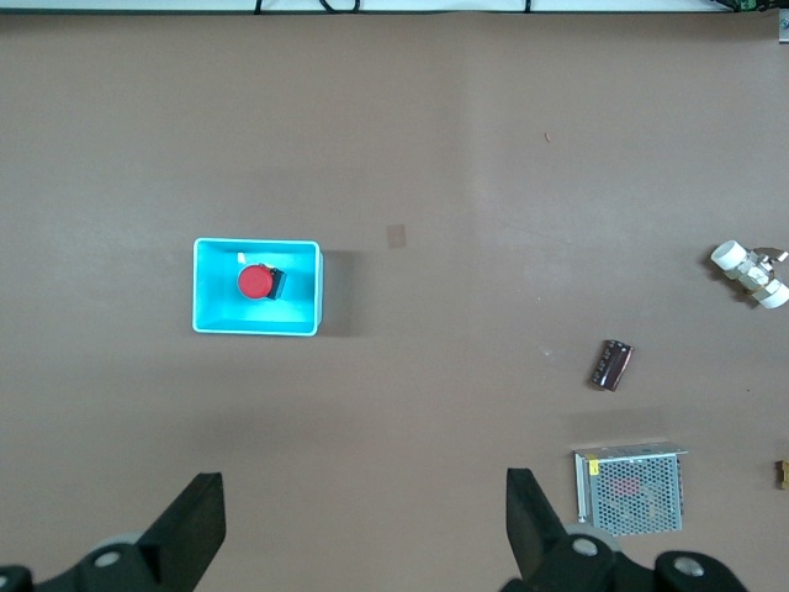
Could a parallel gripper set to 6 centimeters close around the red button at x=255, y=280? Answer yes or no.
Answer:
yes
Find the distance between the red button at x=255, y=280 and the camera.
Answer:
53.4 centimeters
